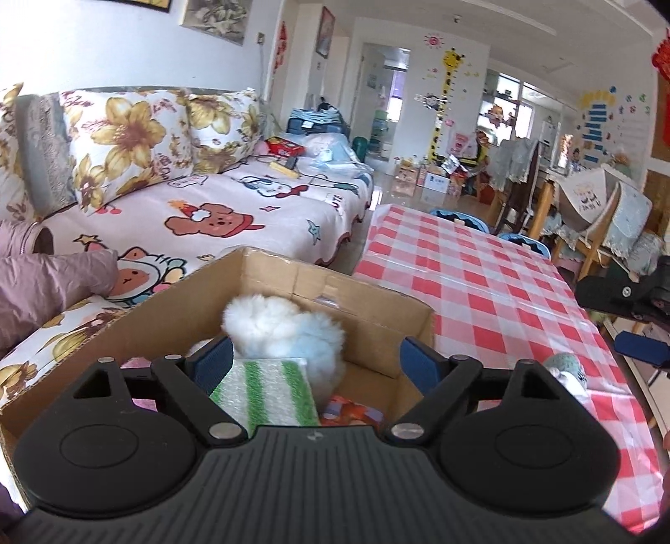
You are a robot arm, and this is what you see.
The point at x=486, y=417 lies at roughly 5.8 cm from the camera.
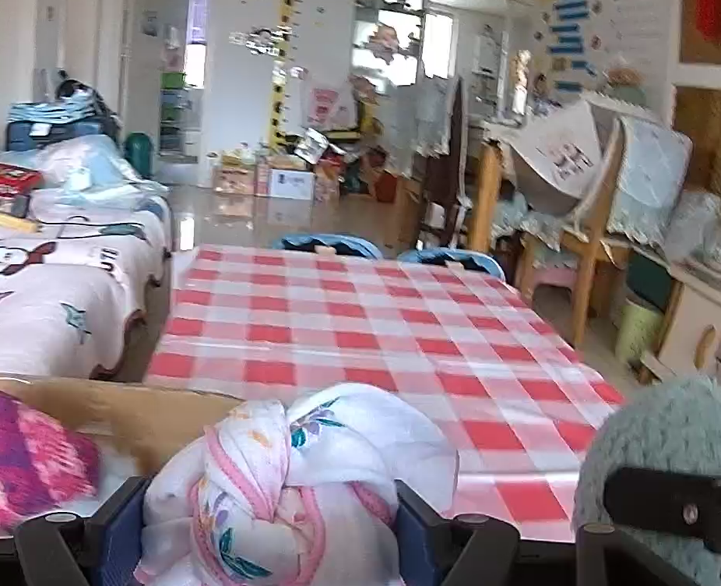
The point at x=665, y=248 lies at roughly 188.1 cm from the camera.
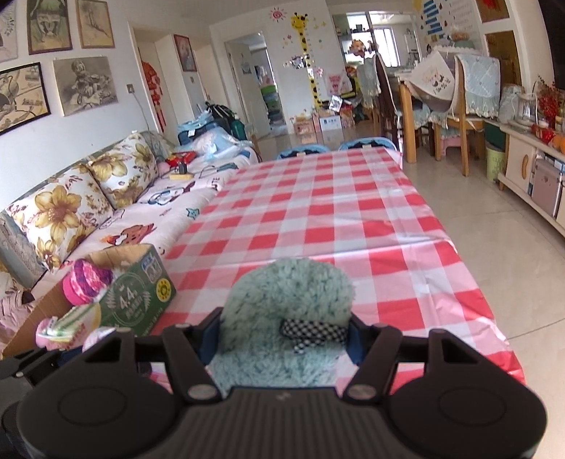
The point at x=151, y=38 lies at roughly 210.6 cm from the camera.
